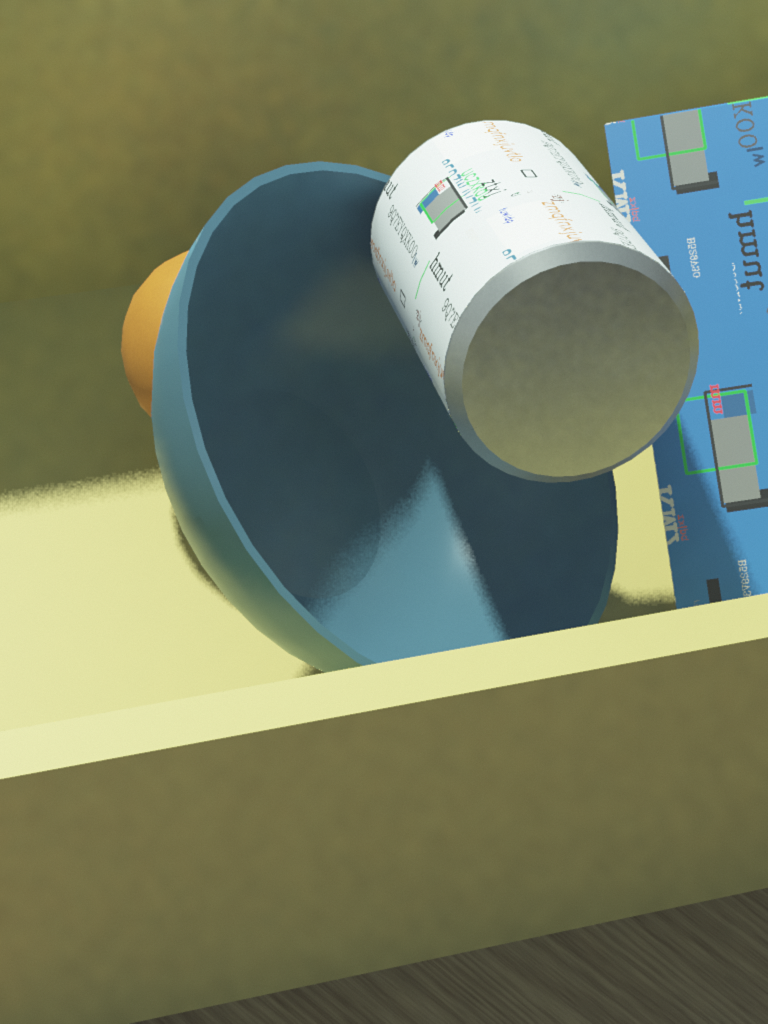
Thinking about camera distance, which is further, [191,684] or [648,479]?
[648,479]

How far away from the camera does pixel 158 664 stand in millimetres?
765

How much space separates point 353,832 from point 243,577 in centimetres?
7.7

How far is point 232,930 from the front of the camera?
65.8 cm

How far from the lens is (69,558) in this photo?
0.785 m

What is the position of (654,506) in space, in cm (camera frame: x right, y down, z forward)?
(9.8, -0.2, 82.4)

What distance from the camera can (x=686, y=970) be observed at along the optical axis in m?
0.724

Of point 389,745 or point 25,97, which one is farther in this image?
point 25,97

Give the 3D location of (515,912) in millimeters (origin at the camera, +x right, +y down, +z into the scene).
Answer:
(41, 124, 704)

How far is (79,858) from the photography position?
1.948 feet

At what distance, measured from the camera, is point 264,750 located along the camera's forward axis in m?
0.572

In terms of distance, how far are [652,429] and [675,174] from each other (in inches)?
5.18

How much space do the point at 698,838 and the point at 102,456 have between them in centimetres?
25.8

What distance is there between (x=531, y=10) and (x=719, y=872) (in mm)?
304

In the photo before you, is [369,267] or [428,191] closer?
[428,191]

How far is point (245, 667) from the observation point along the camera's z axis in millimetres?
767

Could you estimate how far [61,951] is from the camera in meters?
0.638
